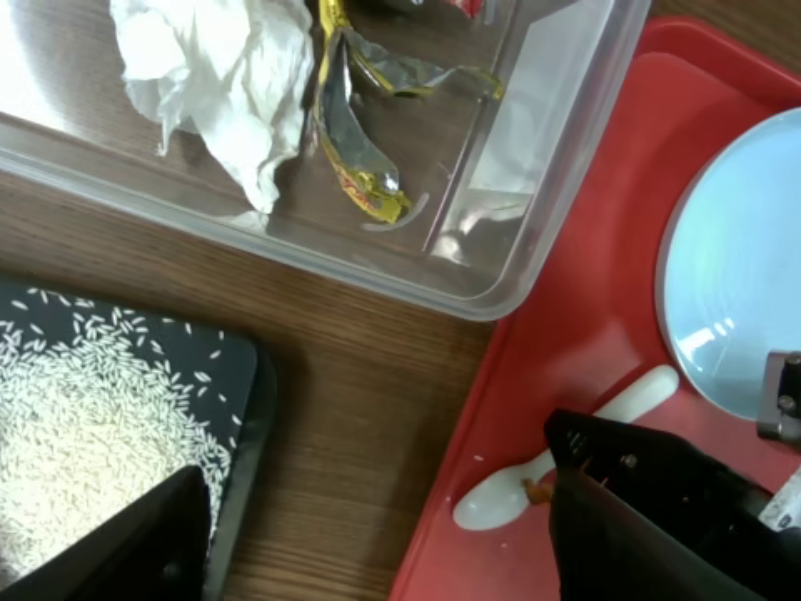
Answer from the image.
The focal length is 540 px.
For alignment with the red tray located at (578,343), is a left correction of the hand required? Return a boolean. False
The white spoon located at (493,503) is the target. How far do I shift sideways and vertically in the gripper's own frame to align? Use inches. 2.5 in right, 6.8 in down.
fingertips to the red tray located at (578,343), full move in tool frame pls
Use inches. 4.4 in right, 3.4 in down, 7.9 in forward.
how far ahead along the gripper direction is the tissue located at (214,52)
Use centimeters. 17.3 cm.
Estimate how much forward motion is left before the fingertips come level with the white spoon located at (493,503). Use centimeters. 16.1 cm.
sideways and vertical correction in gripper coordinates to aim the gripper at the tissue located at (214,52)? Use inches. 2.7 in left, 2.6 in up.
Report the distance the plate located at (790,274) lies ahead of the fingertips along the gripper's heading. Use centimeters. 23.5 cm.
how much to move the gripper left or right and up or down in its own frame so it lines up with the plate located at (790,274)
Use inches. 9.9 in right, 2.3 in down.
